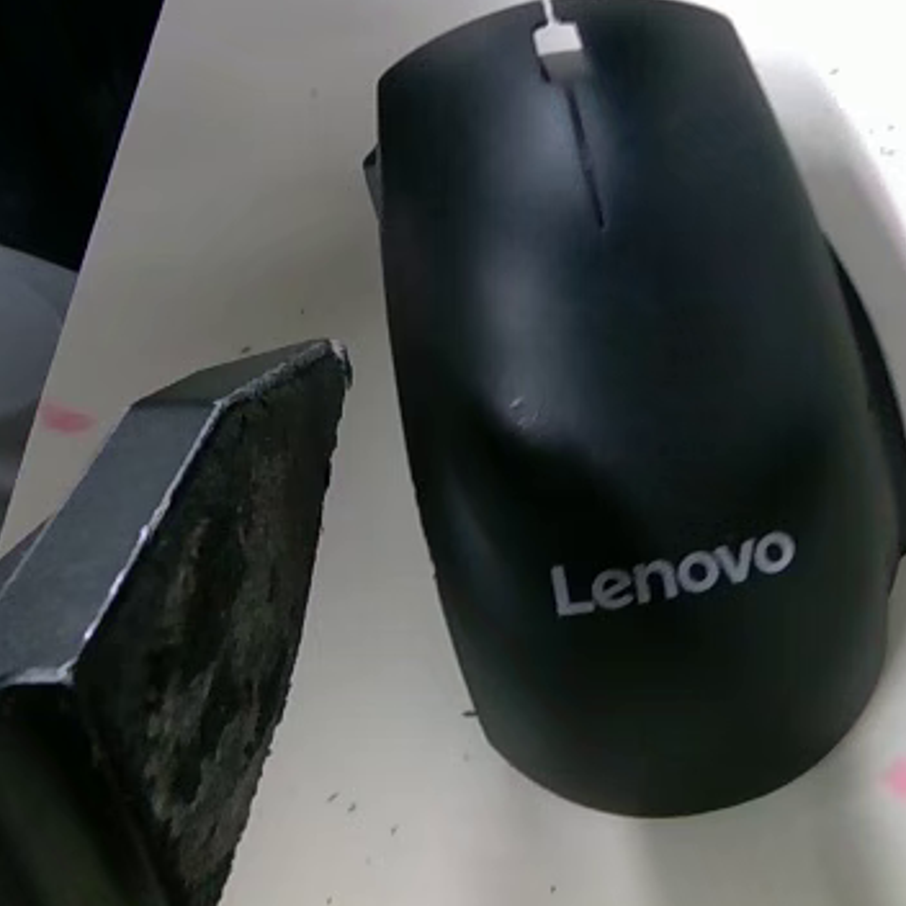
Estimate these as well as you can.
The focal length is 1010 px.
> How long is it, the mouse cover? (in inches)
4.4
